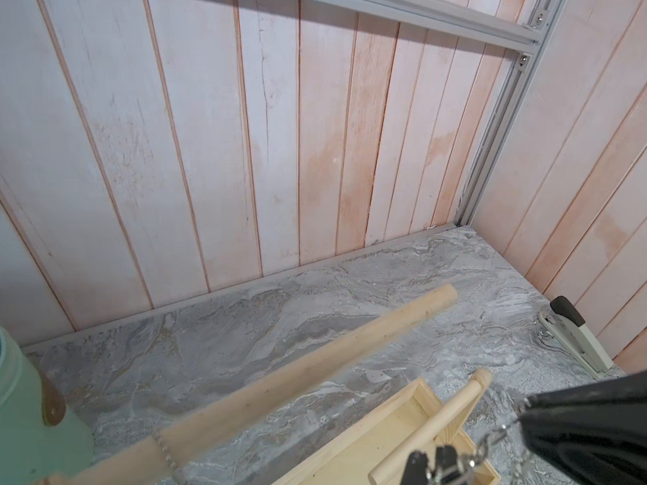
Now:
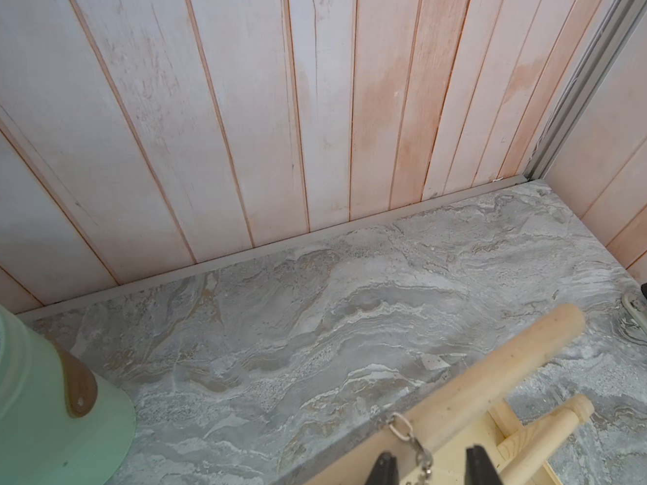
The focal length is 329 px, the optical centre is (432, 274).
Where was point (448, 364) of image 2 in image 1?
[390, 377]
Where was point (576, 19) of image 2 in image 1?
[473, 104]
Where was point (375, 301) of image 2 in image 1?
[323, 329]
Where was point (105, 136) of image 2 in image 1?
[88, 195]
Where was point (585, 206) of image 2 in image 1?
[504, 245]
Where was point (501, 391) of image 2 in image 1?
[394, 333]
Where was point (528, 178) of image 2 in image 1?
[457, 225]
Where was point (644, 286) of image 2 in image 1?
[552, 303]
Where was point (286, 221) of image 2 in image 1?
[240, 266]
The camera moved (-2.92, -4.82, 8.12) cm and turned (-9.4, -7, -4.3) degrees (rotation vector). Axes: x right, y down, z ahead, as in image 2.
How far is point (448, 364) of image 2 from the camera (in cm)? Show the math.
Same point in image 1: (390, 377)
Lens distortion: small, but non-square pixels can throw off triangulation
Depth ≈ 40.5 cm
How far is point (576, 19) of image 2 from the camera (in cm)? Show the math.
Same point in image 1: (473, 104)
Lens distortion: small, but non-square pixels can throw off triangulation
Depth ≈ 46.2 cm
